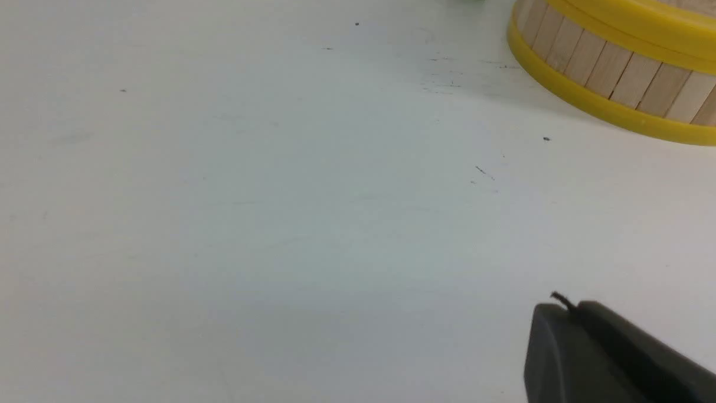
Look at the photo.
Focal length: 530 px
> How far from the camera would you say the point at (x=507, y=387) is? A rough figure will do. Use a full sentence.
The distance between the lens and the point at (x=507, y=387) is 220 millimetres.
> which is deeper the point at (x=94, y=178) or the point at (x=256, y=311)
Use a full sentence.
From the camera's viewpoint, the farther of the point at (x=94, y=178) and the point at (x=256, y=311) is the point at (x=94, y=178).
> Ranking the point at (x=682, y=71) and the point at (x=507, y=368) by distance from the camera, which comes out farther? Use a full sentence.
Of the point at (x=682, y=71) and the point at (x=507, y=368), the more distant from the viewpoint is the point at (x=682, y=71).
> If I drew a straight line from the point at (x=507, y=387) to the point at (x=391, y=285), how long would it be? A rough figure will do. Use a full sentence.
Going straight from the point at (x=507, y=387) to the point at (x=391, y=285) covers 67 millimetres.
